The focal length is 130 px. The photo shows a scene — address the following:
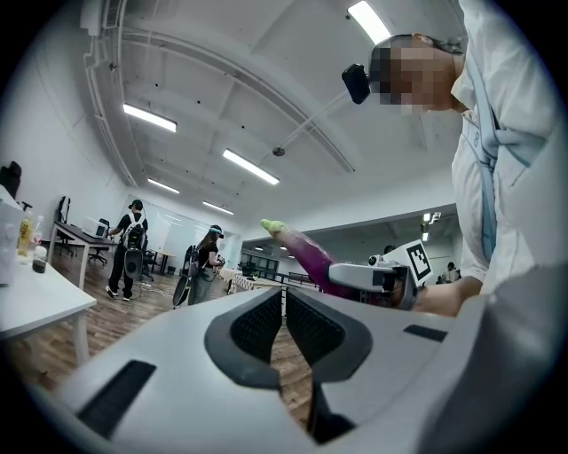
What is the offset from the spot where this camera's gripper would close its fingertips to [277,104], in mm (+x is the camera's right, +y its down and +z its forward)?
(-121, -1950, 1577)

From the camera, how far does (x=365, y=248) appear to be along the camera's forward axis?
4.363 metres

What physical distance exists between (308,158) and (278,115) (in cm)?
113.2

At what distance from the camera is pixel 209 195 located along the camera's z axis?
5338mm

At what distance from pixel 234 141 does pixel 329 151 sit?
83.92 inches

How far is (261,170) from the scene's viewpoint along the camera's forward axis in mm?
2389

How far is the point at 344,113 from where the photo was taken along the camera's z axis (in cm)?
170.0

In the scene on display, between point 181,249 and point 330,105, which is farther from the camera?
point 181,249

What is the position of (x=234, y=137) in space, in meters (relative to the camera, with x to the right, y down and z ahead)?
(-1.130, -1.973, 2.635)

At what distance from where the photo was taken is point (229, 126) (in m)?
2.343

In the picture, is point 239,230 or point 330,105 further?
point 239,230

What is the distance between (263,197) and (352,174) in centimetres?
323.7

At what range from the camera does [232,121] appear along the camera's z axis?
2.243m

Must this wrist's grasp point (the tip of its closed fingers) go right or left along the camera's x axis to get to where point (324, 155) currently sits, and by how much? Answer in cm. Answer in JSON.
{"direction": "right", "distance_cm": 85.2}

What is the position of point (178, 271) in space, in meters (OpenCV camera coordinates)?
(-3.877, 1.742, 4.027)

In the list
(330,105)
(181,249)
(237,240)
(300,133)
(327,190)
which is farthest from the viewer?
(237,240)

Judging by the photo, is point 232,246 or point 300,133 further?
point 232,246

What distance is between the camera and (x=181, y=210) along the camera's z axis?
15.048 feet

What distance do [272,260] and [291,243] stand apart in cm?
477.1

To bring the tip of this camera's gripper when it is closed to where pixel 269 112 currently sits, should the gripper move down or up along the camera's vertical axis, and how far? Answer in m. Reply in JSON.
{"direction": "up", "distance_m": 2.084}

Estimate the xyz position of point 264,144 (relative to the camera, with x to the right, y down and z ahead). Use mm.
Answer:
(-461, -1797, 2746)

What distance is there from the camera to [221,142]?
9.130 ft

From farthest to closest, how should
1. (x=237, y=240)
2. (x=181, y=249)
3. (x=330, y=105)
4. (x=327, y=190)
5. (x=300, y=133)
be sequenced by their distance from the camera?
(x=237, y=240) > (x=181, y=249) > (x=327, y=190) > (x=300, y=133) > (x=330, y=105)

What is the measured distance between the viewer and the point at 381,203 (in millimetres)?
2163

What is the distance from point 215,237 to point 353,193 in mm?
2732

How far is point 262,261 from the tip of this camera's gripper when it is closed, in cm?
505.0

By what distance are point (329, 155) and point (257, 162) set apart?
72.36 inches
